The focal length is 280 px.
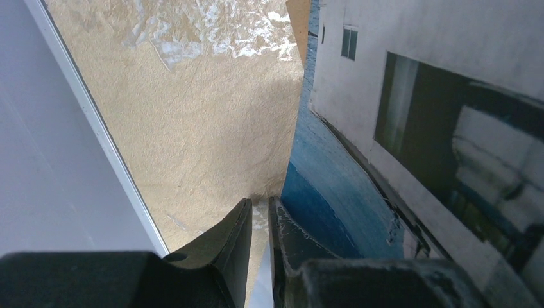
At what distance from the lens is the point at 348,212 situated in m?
0.129

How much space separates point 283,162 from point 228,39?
0.211ft

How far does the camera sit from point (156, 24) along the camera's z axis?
0.130 meters

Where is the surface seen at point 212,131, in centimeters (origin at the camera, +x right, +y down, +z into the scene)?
(-3.3, -1.3, 14.4)

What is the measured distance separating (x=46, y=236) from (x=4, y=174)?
0.042 metres

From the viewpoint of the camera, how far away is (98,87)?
0.148 metres

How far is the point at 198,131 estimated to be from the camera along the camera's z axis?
14.5 centimetres

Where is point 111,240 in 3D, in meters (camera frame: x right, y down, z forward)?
(-0.115, 0.059, 0.190)

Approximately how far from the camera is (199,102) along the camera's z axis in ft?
0.458

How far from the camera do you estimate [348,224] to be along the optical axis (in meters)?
0.130

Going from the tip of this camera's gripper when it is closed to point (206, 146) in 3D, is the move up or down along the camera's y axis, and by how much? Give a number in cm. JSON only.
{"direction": "up", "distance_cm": 3.0}

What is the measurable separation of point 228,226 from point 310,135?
58mm

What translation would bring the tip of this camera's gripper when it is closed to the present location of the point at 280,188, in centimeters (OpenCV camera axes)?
(1.0, -0.8, 0.0)

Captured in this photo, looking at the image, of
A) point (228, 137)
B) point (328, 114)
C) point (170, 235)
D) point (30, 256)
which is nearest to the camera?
point (30, 256)

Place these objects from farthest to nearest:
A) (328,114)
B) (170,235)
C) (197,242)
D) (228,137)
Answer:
(170,235) > (228,137) > (328,114) > (197,242)

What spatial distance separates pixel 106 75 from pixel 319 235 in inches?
5.57

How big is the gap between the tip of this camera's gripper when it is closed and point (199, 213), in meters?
0.043

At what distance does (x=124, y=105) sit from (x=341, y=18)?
0.391ft

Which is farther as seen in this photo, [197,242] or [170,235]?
[170,235]

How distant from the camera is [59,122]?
0.163 metres

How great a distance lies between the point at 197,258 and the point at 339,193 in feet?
0.261

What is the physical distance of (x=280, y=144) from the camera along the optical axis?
13.9 cm

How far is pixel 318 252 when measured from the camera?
3.4 cm

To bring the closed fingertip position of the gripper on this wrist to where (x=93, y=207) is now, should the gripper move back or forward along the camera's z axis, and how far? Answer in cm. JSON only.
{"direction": "forward", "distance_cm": 3.4}

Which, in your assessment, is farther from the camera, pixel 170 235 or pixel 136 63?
pixel 170 235

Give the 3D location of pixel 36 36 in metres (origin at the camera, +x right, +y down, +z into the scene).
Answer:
(-0.127, -0.064, 0.145)

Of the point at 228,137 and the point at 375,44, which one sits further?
the point at 228,137
